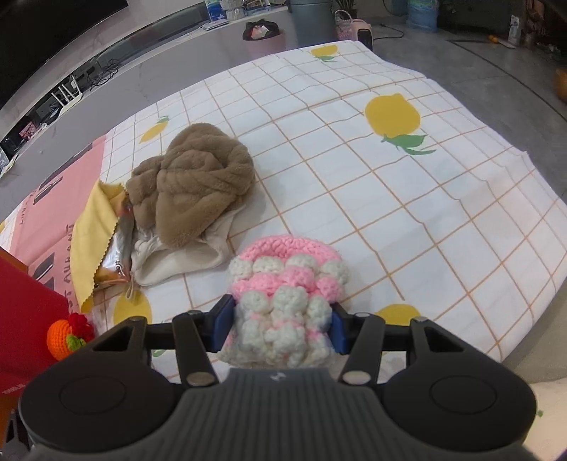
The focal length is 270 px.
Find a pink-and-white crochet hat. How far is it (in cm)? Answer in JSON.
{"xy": [286, 281], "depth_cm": 12.2}
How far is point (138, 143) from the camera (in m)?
0.352
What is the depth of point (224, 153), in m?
0.208
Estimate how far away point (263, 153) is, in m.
0.271
